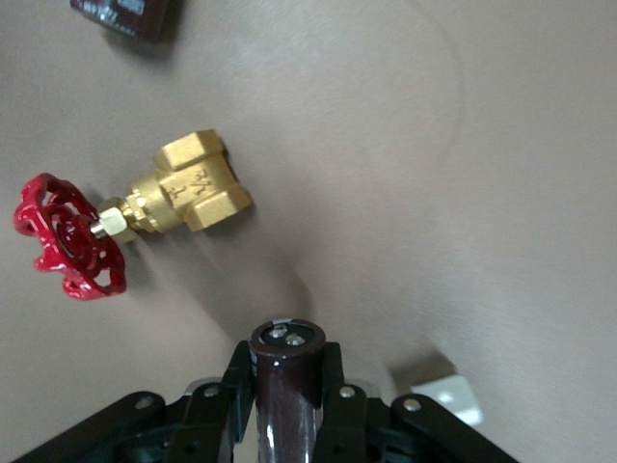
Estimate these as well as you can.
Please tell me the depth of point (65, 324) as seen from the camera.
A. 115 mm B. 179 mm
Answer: B
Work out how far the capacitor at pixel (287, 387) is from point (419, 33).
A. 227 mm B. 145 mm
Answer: B
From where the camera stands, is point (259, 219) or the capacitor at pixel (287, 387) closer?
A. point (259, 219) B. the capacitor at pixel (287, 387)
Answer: B
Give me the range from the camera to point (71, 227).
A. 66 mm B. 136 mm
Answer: B
